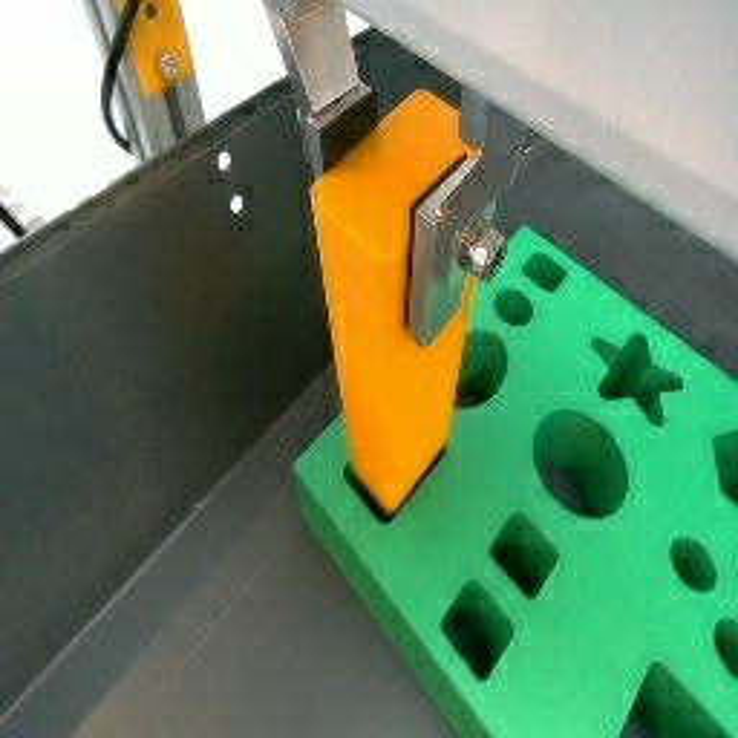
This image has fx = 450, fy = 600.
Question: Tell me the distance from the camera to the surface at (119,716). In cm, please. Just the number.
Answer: 23.2

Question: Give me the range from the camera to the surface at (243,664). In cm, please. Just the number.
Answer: 24.5

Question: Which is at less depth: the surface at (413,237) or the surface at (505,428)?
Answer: surface at (413,237)

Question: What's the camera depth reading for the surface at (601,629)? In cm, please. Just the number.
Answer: 21.0

